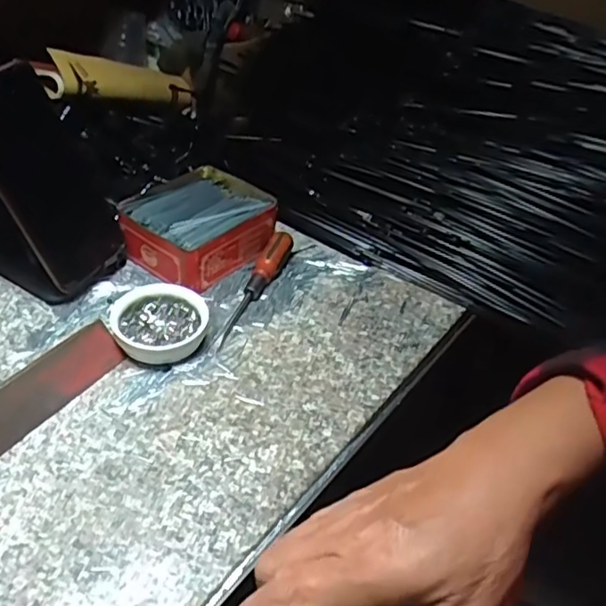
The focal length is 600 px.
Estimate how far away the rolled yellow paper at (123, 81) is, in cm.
70.0
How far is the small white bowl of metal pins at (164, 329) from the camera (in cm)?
46.4
